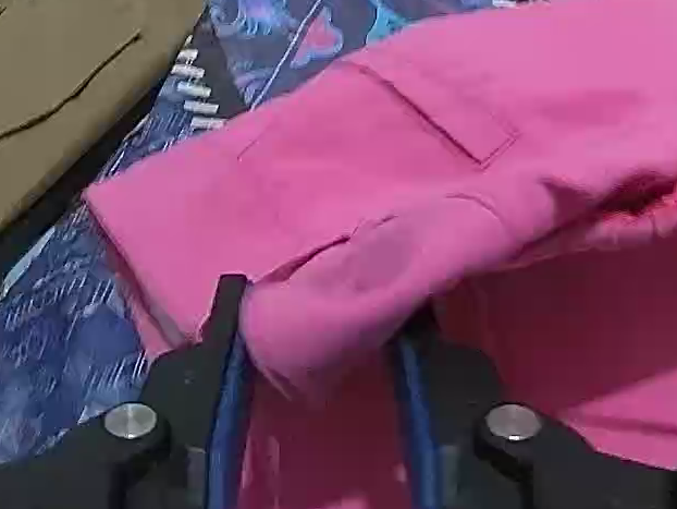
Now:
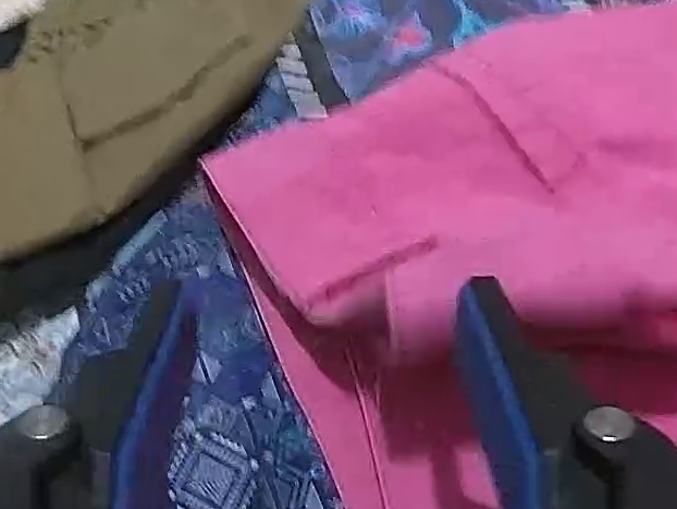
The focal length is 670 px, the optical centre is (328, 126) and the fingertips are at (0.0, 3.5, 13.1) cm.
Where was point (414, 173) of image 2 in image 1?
[328, 178]
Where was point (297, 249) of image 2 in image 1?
[194, 272]
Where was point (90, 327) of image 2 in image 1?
out of view
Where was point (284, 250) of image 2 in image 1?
[177, 276]
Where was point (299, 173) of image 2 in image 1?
[199, 186]
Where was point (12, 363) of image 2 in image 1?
out of view
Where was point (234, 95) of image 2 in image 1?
[130, 96]
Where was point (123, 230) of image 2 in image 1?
[10, 248]
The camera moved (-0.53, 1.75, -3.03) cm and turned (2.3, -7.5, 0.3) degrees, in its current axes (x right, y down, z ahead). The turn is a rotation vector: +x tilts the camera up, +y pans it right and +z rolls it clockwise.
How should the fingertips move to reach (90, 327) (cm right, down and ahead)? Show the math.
In image 1: out of view, so can't triangulate
Estimated depth ≈ 29.7 cm
Right of the camera ≈ -11.4 cm
Down from the camera ≈ 9.6 cm
From the fingertips = (right, down, depth) − fingertips = (-11.4, 9.6, 29.7) − (0.0, 3.5, 13.1) = (-11.4, 6.1, 16.6) cm
Is that point where the fingertips would close? no
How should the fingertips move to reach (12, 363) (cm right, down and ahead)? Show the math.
In image 1: out of view, so can't triangulate
Estimated depth ≈ 31.0 cm
Right of the camera ≈ -16.7 cm
Down from the camera ≈ 12.5 cm
From the fingertips = (right, down, depth) − fingertips = (-16.7, 12.5, 31.0) − (0.0, 3.5, 13.1) = (-16.7, 9.0, 17.9) cm
Is that point where the fingertips would close? no
